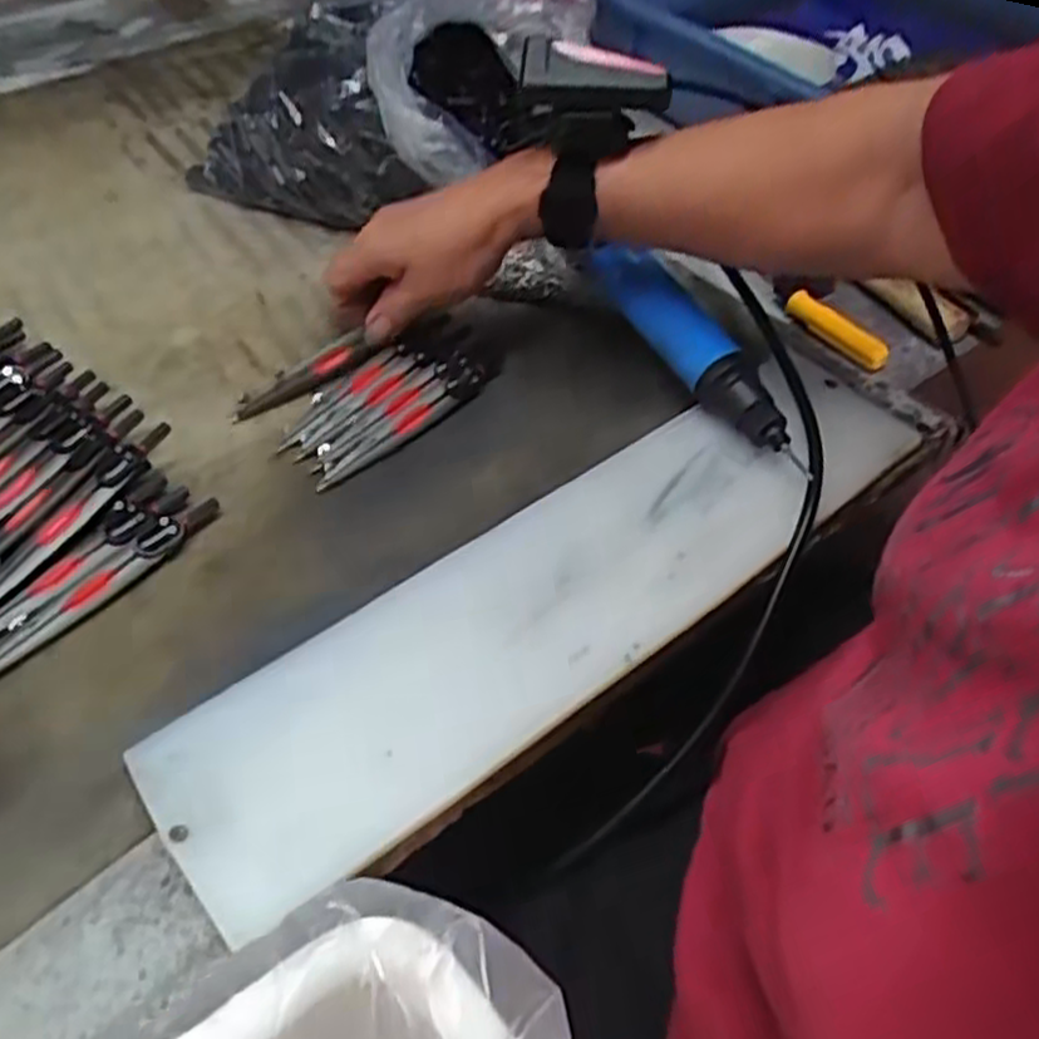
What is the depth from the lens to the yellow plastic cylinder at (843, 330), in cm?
56.3
